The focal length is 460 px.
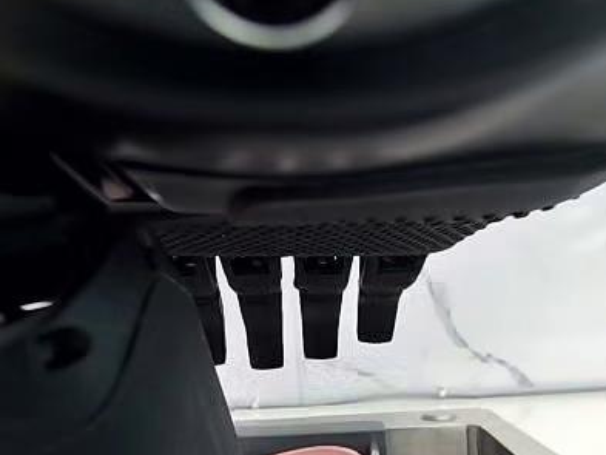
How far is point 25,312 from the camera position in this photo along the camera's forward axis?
0.048m

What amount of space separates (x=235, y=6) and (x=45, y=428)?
0.044 metres

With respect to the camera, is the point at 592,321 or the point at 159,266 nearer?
the point at 159,266

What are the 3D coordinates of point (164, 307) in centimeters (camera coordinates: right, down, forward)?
(-1.8, 1.1, 6.0)

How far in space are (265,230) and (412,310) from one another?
455mm

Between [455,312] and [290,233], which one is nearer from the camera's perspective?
[290,233]

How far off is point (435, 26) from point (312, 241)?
1.58 inches

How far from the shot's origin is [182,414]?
0.190ft

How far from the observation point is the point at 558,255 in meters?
0.473

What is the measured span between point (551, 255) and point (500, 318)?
0.266 feet

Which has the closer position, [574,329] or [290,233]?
[290,233]

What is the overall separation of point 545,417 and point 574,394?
51 mm

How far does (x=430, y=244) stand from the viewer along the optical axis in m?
0.086

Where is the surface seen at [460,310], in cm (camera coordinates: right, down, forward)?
(16.9, 9.0, 48.9)

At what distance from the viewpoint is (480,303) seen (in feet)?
1.593

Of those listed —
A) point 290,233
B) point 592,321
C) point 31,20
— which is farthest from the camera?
point 592,321

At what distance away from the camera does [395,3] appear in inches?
1.84

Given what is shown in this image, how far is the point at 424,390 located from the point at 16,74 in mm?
511

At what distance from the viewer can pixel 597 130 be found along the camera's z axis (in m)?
0.059

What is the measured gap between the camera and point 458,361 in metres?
0.485

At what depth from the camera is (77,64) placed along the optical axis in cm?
4.7

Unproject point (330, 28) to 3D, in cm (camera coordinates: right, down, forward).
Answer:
(0.3, -1.9, 4.8)

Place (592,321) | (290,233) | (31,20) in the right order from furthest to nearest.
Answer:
(592,321), (290,233), (31,20)
